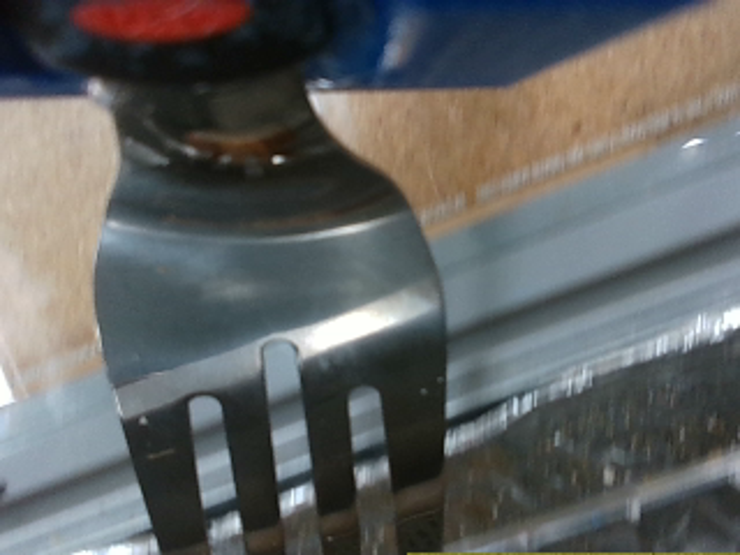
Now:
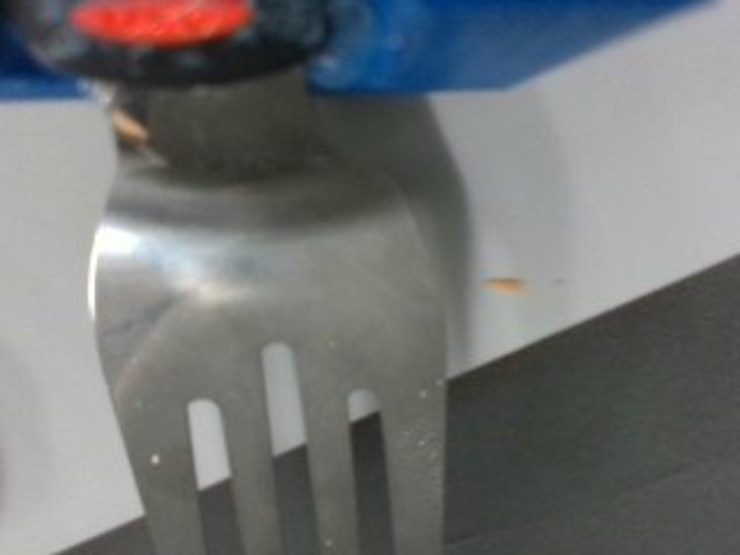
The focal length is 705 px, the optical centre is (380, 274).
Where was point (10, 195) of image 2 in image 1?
out of view
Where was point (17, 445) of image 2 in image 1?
out of view
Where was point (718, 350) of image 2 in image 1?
out of view
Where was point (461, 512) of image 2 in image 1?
out of view
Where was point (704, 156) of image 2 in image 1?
out of view
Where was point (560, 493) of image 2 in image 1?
out of view
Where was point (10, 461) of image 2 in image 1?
out of view
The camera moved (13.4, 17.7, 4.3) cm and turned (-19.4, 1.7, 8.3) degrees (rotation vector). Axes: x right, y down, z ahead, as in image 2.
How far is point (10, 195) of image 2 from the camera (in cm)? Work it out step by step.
Match in image 1: out of view, so can't triangulate
Depth ≈ 9.1 cm
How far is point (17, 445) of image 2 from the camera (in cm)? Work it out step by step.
Match in image 1: out of view, so can't triangulate
Depth ≈ 12.3 cm
